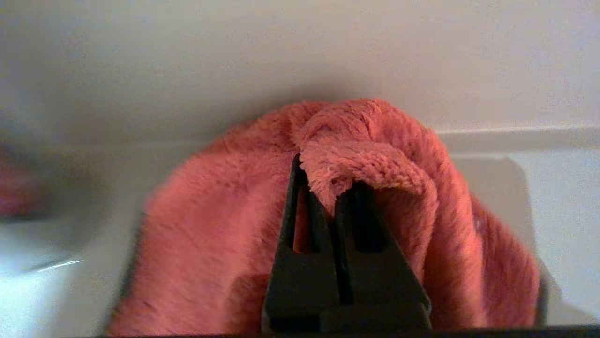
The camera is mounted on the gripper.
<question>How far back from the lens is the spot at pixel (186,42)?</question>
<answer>Its depth is about 13.0cm.</answer>
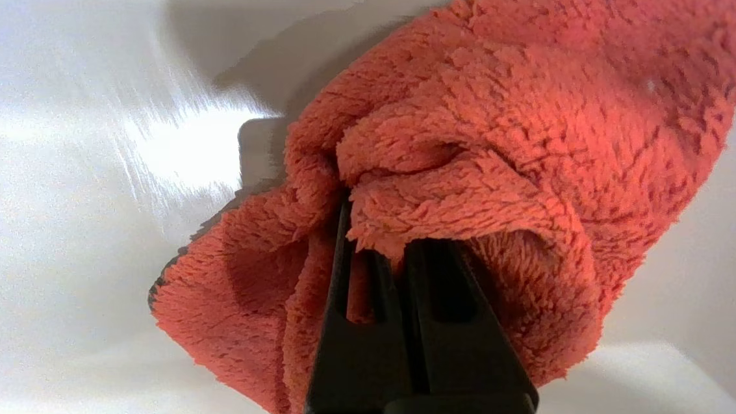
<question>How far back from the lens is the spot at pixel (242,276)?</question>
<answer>Its depth is about 12.7cm.</answer>
